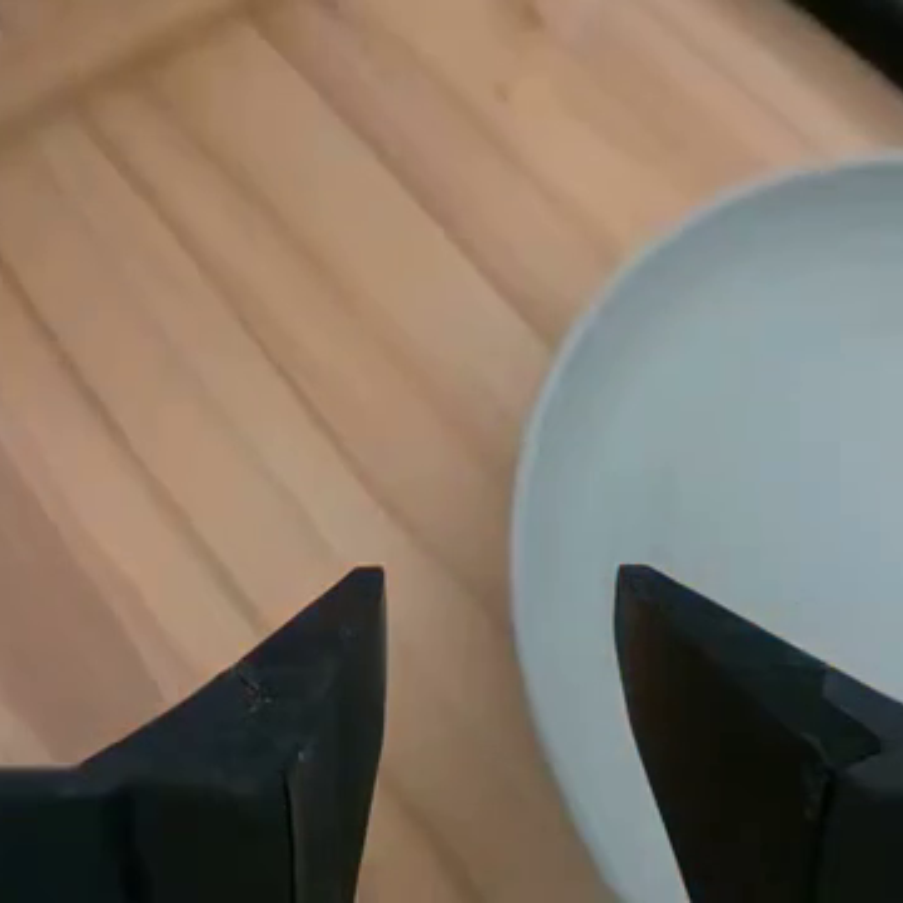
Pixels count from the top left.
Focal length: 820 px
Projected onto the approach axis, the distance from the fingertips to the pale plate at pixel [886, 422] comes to 92 mm.
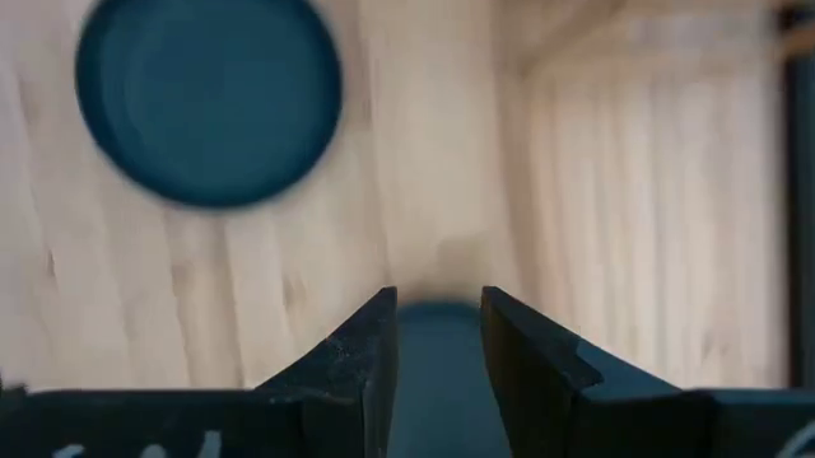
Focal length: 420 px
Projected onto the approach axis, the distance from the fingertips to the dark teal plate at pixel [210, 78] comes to 260 mm.
